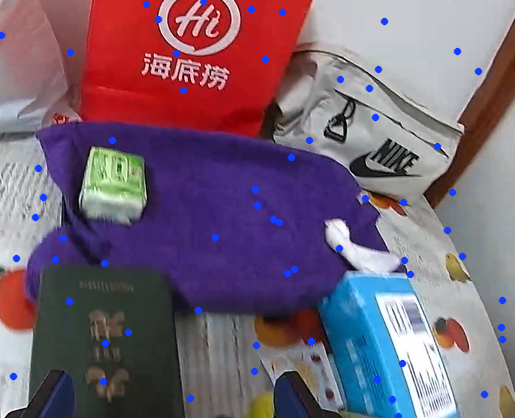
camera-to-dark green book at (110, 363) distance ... 15cm
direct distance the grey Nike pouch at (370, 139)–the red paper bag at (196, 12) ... 28cm
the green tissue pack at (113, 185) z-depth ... 28cm
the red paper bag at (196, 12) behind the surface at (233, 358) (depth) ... 9cm
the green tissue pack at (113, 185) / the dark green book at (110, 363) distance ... 17cm
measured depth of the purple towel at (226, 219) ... 35cm
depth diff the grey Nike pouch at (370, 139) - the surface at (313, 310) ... 16cm
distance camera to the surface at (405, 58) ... 57cm
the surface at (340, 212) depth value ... 43cm
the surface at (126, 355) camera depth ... 15cm
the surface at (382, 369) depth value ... 24cm
